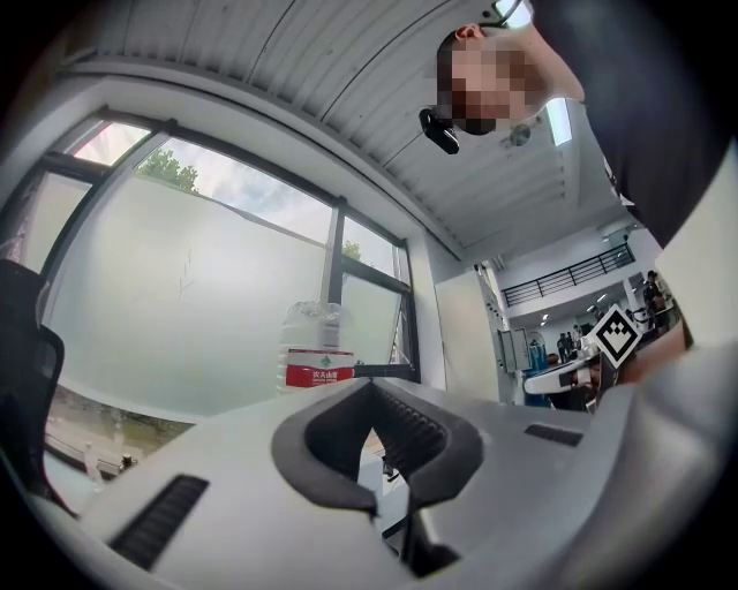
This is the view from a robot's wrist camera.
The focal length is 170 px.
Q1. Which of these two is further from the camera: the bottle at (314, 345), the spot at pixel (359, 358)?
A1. Looks like the spot at pixel (359, 358).

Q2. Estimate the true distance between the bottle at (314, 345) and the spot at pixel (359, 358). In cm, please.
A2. Looks like 88.2 cm.

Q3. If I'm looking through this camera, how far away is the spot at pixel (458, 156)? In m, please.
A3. The spot at pixel (458, 156) sits about 1.320 m away.

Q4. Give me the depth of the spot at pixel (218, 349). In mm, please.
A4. 670 mm, roughly.

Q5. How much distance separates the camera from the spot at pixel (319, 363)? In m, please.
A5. The depth is 0.426 m.

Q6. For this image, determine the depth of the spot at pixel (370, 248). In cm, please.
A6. 176.1 cm from the camera.

